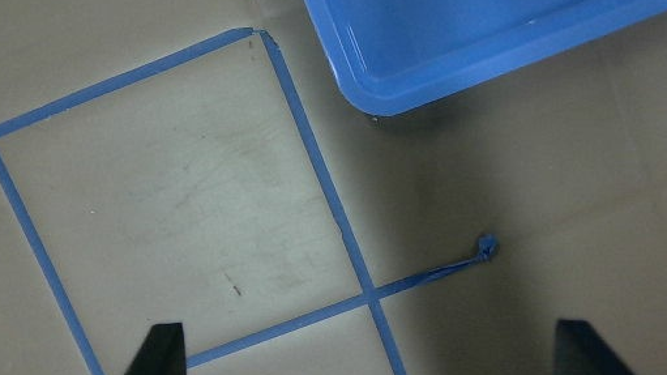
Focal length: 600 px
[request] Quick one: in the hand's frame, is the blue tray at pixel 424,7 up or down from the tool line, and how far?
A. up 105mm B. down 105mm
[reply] A. up 105mm
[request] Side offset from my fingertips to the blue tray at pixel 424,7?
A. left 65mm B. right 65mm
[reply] B. right 65mm
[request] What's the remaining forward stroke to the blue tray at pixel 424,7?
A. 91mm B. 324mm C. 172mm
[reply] B. 324mm
